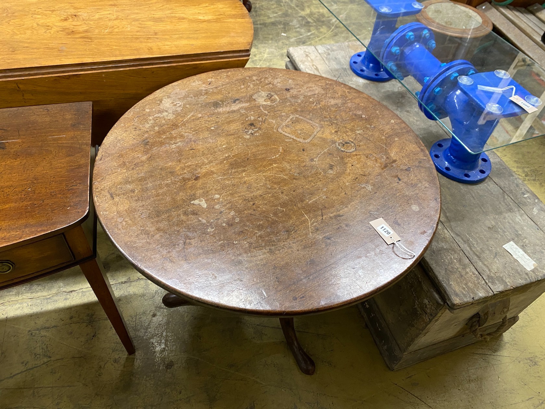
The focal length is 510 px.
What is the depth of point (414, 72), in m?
1.511
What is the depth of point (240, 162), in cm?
118.8
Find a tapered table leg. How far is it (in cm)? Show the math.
Pixel: (99, 284)
Opposite edges: (72, 229), (133, 353)
Size in the image = √((133 − 72)² + (353 − 229)²) = 138 px
Real size ≈ 34.9 cm
Depth = focal length × real size ÷ size in the image = 510 × 34.9 ÷ 138 = 129.0 cm
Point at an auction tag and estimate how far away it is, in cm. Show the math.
Pixel: (520, 255)
Opposite edges: (507, 243), (533, 267)
Size in the image = √((533 − 507)² + (267 − 243)²) = 35 px
Real size ≈ 9.1 cm
Depth = focal length × real size ÷ size in the image = 510 × 9.1 ÷ 35 = 132.6 cm
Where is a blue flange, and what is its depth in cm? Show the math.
Pixel: (458, 166)
Opposite edges: (429, 151), (488, 174)
Size in the image = √((488 − 429)² + (174 − 151)²) = 63 px
Real size ≈ 18.3 cm
Depth = focal length × real size ÷ size in the image = 510 × 18.3 ÷ 63 = 148.1 cm
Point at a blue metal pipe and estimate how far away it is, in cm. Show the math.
Pixel: (419, 62)
Opposite edges: (406, 47), (431, 75)
Size in the image = √((431 − 406)² + (75 − 47)²) = 38 px
Real size ≈ 11.4 cm
Depth = focal length × real size ÷ size in the image = 510 × 11.4 ÷ 38 = 153.0 cm
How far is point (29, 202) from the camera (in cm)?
111.3
